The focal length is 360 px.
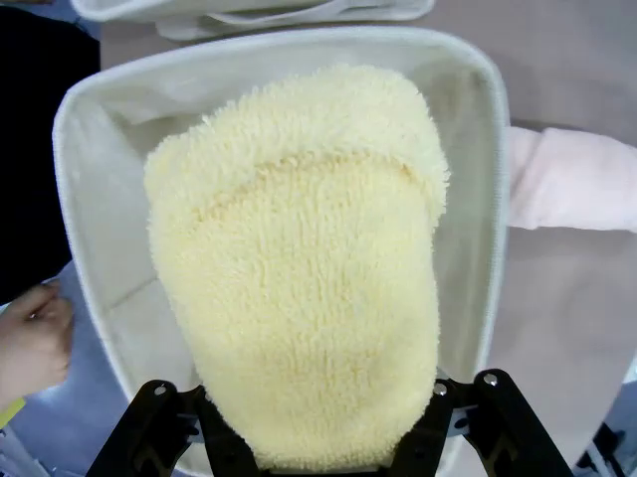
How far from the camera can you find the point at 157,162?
0.07 meters

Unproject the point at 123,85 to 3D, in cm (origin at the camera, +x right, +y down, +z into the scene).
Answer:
(-9.2, -7.5, 14.3)

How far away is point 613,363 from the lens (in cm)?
32.9

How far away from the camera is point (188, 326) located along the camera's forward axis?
0.08 metres

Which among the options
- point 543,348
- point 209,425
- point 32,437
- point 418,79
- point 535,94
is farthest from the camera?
point 32,437

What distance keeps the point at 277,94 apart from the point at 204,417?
85mm

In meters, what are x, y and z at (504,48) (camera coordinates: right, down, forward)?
(0.147, -0.155, 0.228)

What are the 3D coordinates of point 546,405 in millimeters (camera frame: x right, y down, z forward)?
(287, 202, 354)

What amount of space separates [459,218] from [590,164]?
0.397 feet

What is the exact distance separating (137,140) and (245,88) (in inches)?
3.42

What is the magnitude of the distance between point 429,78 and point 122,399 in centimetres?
197.2

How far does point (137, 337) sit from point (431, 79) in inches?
9.01

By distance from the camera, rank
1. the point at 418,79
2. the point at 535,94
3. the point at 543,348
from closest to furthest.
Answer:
the point at 418,79
the point at 535,94
the point at 543,348

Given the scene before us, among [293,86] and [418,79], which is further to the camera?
[418,79]

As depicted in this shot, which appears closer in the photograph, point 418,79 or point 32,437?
point 418,79

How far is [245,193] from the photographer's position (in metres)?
0.07

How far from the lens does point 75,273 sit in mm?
1294

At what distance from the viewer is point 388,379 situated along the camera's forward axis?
0.259 feet

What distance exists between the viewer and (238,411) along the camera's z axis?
0.266ft

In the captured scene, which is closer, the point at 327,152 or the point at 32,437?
the point at 327,152

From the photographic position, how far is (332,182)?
0.07 m

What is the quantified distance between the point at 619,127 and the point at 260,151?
0.35 meters

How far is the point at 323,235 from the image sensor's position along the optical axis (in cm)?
6.9
